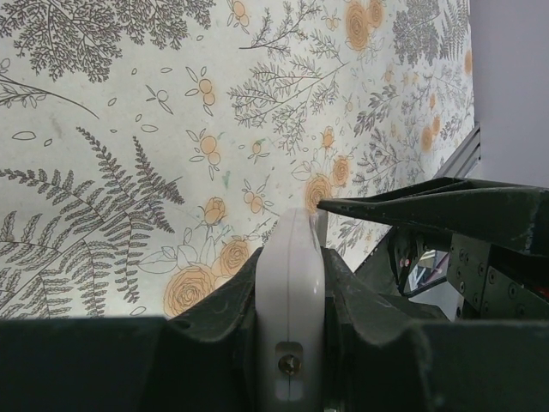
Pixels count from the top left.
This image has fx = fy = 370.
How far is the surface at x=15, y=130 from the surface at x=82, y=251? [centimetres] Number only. 6.4
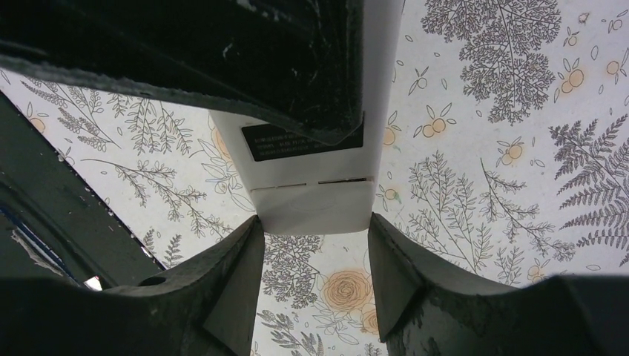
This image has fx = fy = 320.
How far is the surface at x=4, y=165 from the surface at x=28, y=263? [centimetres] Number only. 7.6
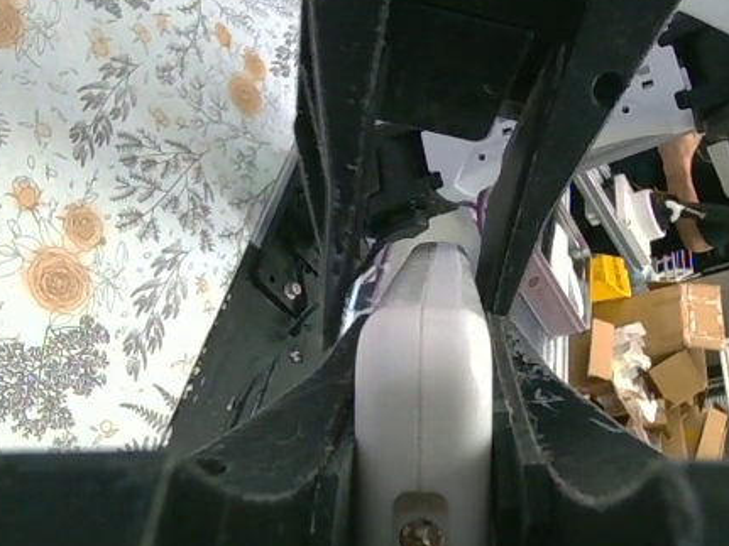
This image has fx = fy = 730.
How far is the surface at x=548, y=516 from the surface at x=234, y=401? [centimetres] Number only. 49.0
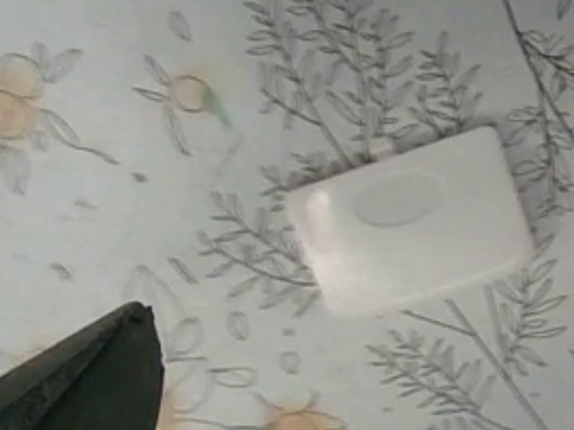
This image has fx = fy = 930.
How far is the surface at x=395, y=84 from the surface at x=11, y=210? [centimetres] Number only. 9.2
